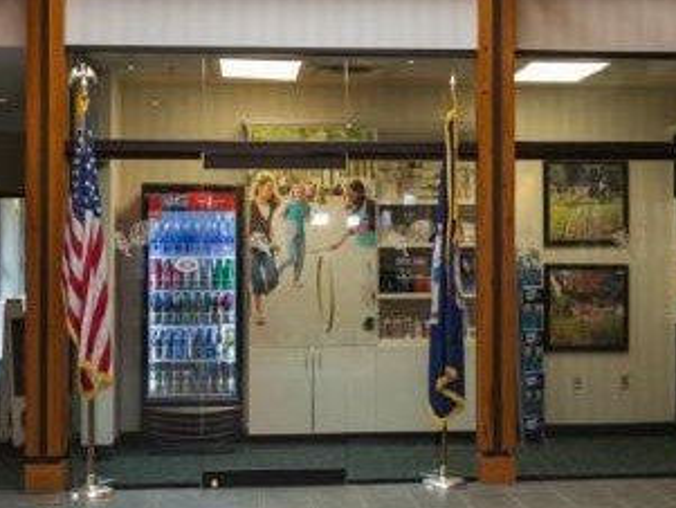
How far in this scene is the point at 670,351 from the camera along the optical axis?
8.45 meters

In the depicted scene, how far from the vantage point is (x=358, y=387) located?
319 inches

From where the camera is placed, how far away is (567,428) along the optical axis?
8406mm

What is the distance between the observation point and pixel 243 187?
7994 mm

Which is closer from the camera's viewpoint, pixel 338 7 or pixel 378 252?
pixel 338 7

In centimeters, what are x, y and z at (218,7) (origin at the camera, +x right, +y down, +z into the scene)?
(-80, -164, 682)

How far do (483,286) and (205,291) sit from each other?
227 centimetres

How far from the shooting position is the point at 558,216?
8515mm

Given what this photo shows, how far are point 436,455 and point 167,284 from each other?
7.94 ft

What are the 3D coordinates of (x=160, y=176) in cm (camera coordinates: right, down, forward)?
(-134, -59, 772)

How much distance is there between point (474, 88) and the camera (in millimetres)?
7023

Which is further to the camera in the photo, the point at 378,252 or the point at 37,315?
the point at 378,252

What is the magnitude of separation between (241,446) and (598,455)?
106 inches

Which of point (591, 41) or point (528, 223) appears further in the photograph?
point (528, 223)

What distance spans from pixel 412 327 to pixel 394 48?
2.36 metres

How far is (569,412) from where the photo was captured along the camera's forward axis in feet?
27.7

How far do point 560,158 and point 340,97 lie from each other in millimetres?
1656

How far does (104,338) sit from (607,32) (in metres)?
4.00

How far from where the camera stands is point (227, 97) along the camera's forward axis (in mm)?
7320

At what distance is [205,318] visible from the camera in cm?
794

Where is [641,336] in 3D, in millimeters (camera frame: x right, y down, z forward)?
(2495, 674, 8478)
